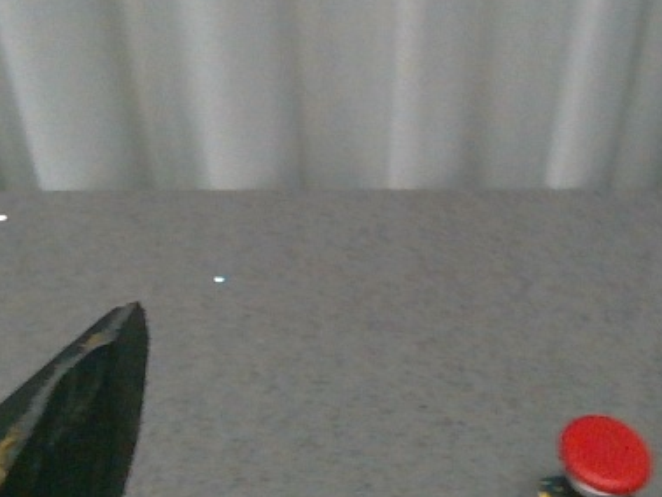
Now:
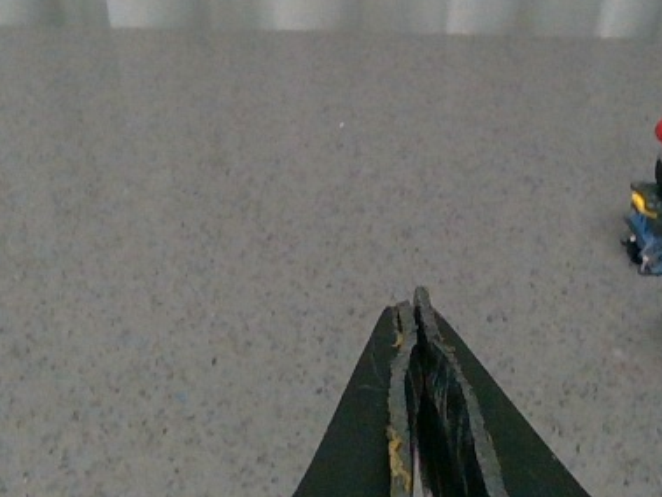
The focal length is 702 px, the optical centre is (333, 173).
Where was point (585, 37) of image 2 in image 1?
[533, 189]
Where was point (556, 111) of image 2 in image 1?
[489, 309]
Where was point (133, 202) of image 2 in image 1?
hidden
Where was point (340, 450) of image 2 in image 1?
on the gripper
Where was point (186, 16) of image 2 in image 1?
[117, 179]
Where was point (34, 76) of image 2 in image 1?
out of view
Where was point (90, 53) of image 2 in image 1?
[13, 232]
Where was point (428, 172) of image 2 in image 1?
[342, 414]
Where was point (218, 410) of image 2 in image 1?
out of view
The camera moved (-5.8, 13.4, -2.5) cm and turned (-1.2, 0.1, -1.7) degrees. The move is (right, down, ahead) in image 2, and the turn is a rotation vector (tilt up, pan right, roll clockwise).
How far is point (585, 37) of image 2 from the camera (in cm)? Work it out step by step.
Same point in image 1: (533, 189)
Lens distortion: small
Corrected for the turn = (533, 189) rotated by (1.2, -0.1, 1.7) degrees = (531, 180)
Shift in y = 180 - 37 = 143 px
Pixels from centre = 180 - 173 = 7 px
Depth = (focal length * move down - pixels from centre * move ahead) / shift = (702 * 13.4 - 7 * (-2.5)) / 143 = (9406.8 - (-17.5)) / 143 = 9424.3 / 143 = 65.9 cm
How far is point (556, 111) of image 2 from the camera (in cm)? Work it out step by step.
Same point in image 1: (489, 309)
Lens distortion: small
Corrected for the turn = (489, 309) rotated by (1.2, -0.1, 1.7) degrees = (483, 298)
Shift in y = 298 - 111 = 187 px
Pixels from centre = 298 - 173 = 125 px
Depth = (focal length * move down - pixels from centre * move ahead) / shift = (702 * 13.4 - 125 * (-2.5)) / 187 = (9406.8 - (-312.5)) / 187 = 9719.3 / 187 = 52.0 cm
